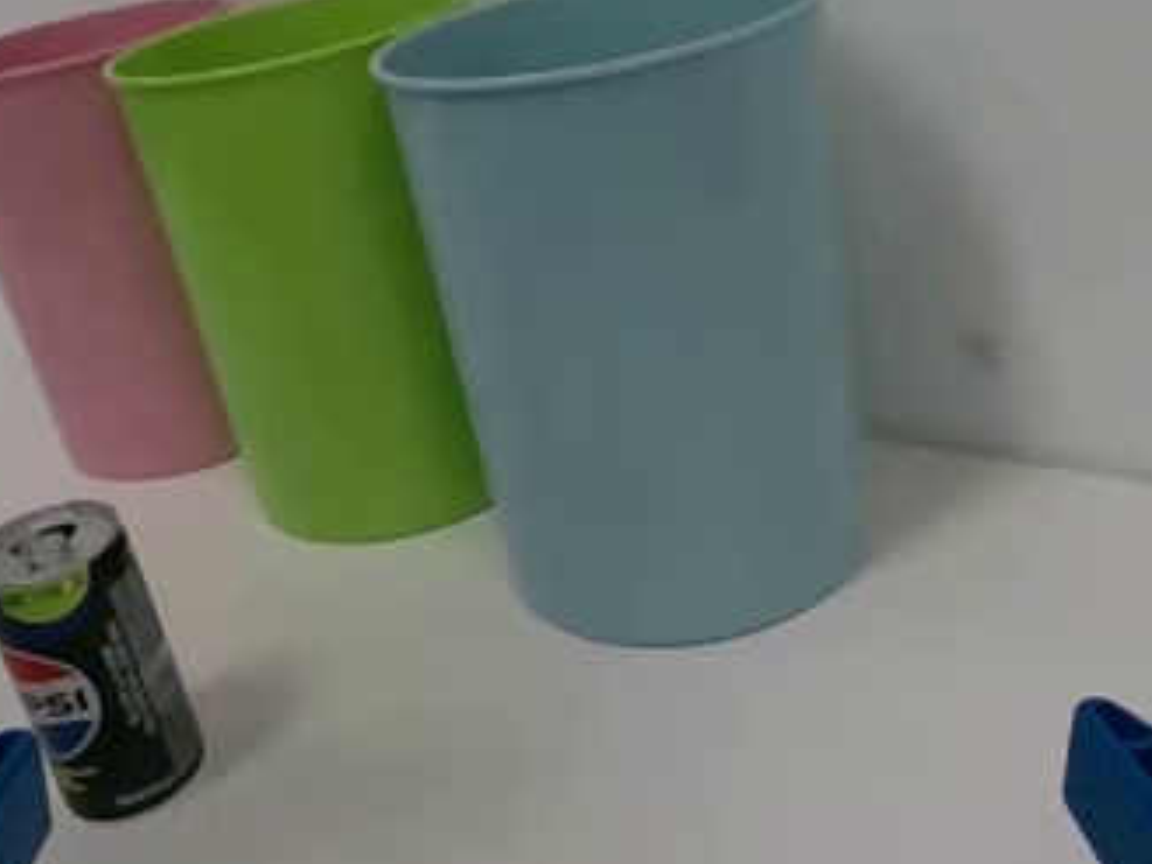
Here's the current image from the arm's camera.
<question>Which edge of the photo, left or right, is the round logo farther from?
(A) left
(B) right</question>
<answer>B</answer>
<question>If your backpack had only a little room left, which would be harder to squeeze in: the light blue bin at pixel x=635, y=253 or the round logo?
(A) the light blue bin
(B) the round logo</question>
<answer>A</answer>
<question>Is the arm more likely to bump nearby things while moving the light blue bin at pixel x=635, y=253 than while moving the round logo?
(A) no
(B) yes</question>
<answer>B</answer>
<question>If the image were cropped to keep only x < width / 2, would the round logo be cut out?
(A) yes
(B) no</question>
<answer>B</answer>
